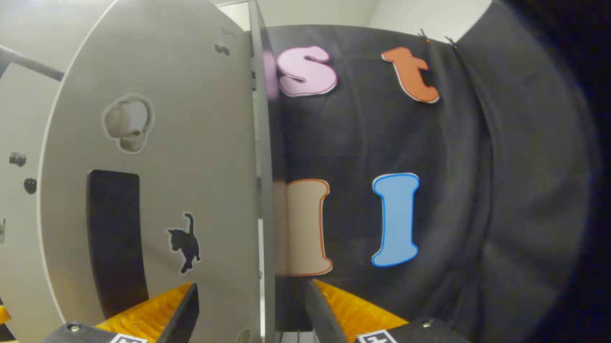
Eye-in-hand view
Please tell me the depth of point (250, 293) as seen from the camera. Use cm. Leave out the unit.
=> 26
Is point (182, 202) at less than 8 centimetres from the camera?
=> Nope.
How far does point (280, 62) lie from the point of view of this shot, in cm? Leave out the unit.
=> 69
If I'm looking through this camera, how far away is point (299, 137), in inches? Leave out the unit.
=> 26
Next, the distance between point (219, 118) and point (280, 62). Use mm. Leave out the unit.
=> 561
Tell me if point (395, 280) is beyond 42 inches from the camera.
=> Nope.
